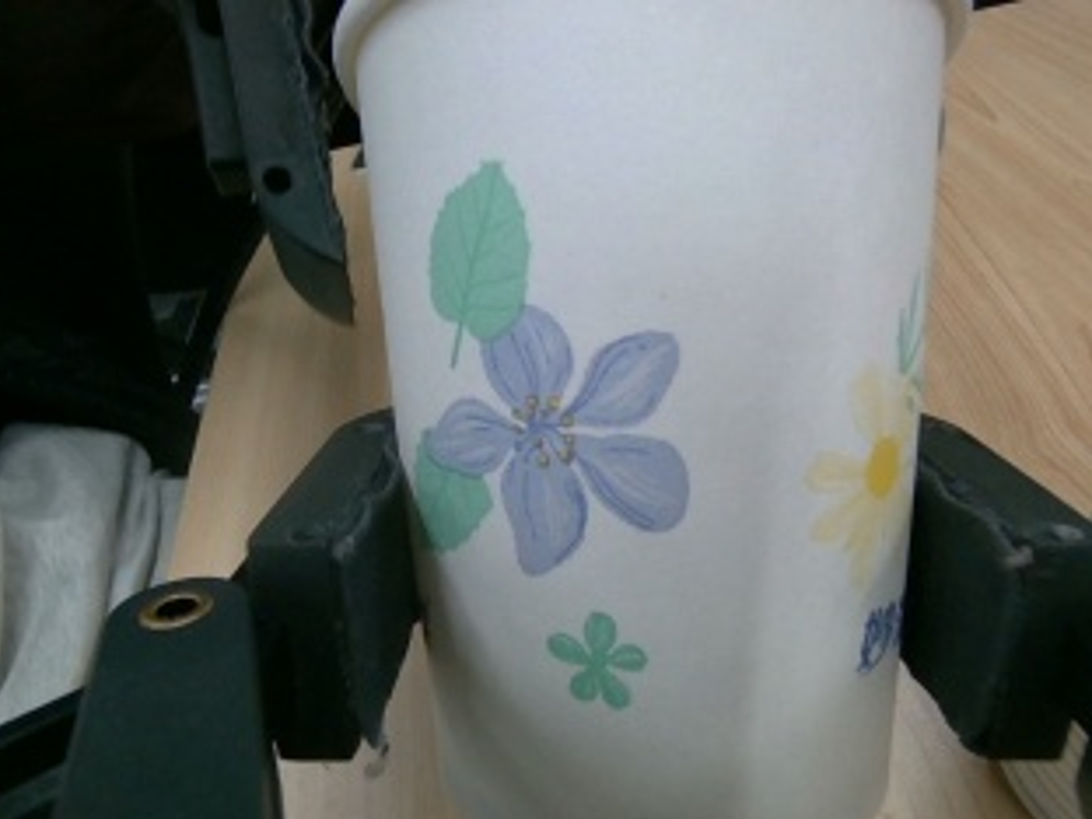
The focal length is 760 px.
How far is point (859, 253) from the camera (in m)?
0.06
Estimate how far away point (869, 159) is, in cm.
6.1
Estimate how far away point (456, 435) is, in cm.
6.9
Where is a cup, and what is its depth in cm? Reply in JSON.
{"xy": [645, 264], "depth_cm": 5.9}
